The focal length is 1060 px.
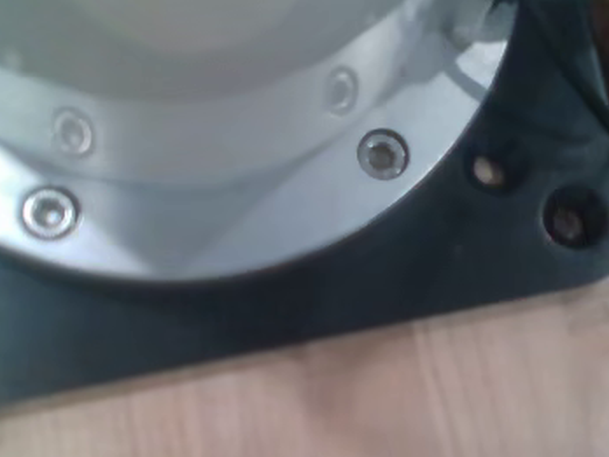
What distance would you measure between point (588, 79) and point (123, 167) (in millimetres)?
103

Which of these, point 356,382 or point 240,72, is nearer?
point 240,72

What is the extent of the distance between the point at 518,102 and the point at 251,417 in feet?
0.232

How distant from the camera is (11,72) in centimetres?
10.1

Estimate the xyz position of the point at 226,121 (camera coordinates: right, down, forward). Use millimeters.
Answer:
(-8, -11, 112)

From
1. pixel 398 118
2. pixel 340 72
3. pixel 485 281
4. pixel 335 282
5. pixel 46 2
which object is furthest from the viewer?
pixel 485 281

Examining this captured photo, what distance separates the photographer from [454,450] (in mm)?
187

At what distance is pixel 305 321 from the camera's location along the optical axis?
16.9 centimetres

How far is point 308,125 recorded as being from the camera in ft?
0.397

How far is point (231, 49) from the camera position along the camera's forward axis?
0.313 ft

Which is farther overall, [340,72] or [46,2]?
[340,72]

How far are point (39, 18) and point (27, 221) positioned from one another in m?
0.083

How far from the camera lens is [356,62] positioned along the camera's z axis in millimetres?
109

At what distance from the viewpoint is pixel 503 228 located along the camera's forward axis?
192mm

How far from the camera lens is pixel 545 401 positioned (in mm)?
190

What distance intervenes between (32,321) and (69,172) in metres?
0.052

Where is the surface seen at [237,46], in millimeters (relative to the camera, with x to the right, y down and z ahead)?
(-6, -16, 95)

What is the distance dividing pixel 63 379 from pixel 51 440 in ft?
0.037

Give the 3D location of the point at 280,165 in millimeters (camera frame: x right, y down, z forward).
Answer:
(-3, -8, 134)

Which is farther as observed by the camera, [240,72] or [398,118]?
[398,118]

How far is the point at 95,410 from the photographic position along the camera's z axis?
0.183 meters

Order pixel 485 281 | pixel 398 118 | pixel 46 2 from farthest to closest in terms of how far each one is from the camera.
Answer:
pixel 485 281, pixel 398 118, pixel 46 2

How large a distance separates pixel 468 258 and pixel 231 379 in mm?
47
